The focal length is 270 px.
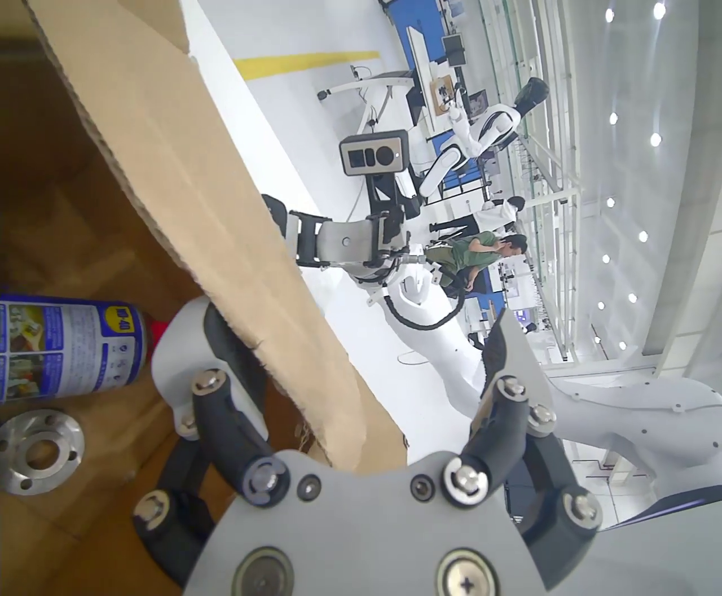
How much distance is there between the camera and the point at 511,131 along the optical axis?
2.005 meters

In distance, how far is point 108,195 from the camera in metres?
0.221

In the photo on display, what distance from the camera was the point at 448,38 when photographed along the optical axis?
3.315 m

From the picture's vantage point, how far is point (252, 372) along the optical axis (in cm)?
9.6

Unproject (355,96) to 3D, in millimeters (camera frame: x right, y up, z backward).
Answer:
(-120, 1920, -2501)

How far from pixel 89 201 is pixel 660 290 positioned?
266.57 inches

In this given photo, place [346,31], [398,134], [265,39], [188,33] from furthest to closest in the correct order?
1. [346,31]
2. [265,39]
3. [188,33]
4. [398,134]

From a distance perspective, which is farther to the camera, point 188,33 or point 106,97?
point 188,33

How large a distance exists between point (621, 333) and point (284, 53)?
7.496m

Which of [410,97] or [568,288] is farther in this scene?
[568,288]

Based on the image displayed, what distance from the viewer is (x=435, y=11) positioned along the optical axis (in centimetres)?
406.6

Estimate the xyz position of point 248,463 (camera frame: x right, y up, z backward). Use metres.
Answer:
(-0.028, -0.039, -0.062)

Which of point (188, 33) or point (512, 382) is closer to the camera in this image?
point (512, 382)

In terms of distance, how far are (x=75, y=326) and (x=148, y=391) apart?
0.313 ft

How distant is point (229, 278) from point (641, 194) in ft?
23.222

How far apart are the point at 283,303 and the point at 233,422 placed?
0.058 metres

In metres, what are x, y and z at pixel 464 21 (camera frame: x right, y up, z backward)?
(1.736, 4.979, -4.499)

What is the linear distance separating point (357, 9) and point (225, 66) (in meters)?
4.168

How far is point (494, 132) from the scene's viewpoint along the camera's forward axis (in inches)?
78.31

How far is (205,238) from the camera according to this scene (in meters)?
0.087

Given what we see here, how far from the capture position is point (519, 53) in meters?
4.558

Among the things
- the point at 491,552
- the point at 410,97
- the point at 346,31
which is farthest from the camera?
the point at 346,31

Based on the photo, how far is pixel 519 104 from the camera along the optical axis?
1.983 metres
